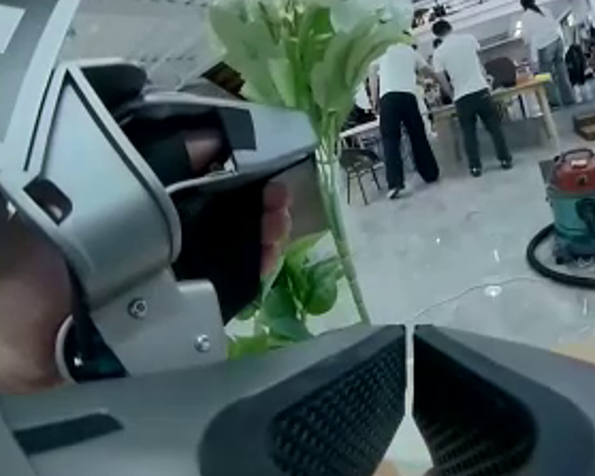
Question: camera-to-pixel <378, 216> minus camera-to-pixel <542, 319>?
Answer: Pixel <378, 216> is farther by 1.85 metres.

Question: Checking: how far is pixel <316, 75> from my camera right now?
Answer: Looks like 0.18 metres.

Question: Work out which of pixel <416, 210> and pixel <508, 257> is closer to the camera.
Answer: Pixel <508, 257> is closer to the camera.

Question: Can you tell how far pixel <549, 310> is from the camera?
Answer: Around 0.93 metres.

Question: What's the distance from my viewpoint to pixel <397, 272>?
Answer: Depth: 1.74 metres.

